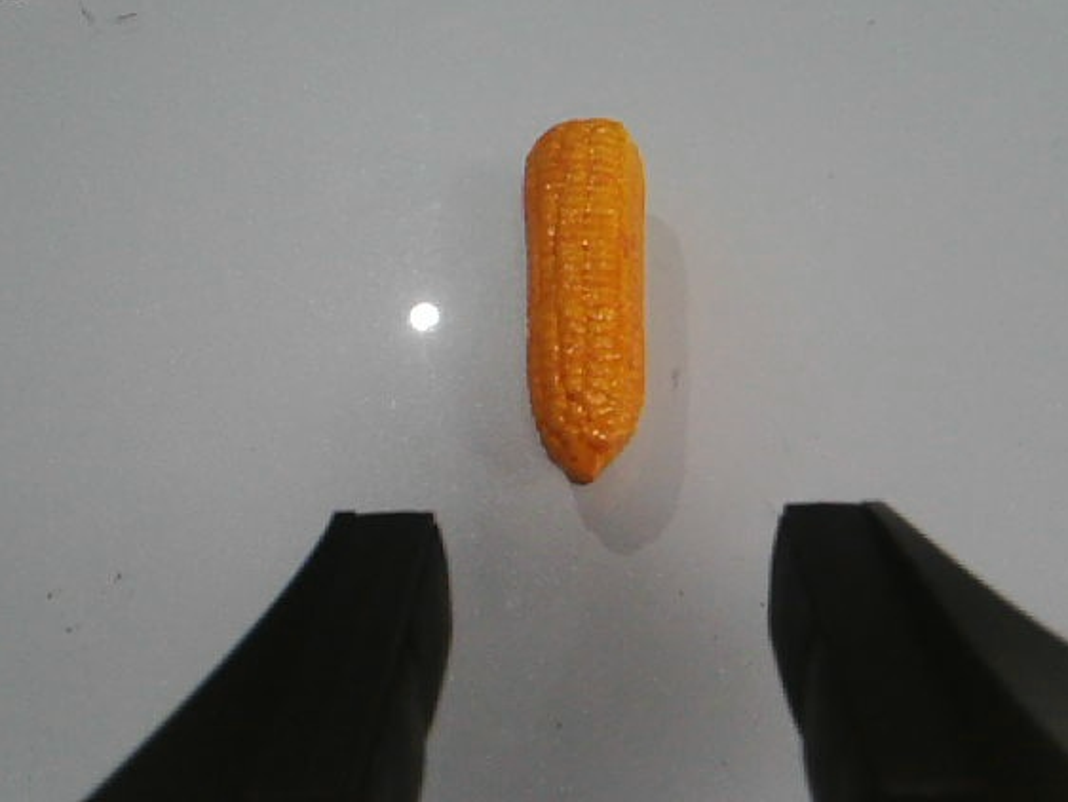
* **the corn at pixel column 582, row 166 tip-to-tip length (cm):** 12.8
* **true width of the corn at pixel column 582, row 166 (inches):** 1.5
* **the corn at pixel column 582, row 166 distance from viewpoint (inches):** 12.8
